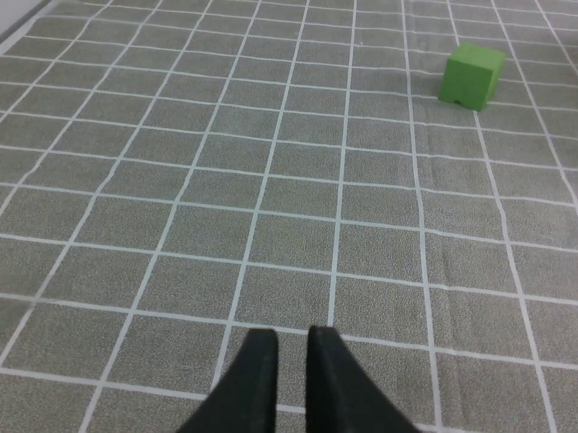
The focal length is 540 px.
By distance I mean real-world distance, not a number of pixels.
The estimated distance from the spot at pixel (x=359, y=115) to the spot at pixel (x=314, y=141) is 51 millimetres.
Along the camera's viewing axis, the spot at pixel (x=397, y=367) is 245 millimetres out.
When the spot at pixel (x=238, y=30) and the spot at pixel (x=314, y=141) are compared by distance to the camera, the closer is the spot at pixel (x=314, y=141).
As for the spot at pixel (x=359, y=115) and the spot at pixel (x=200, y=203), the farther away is the spot at pixel (x=359, y=115).
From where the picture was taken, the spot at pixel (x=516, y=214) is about 329 millimetres away.
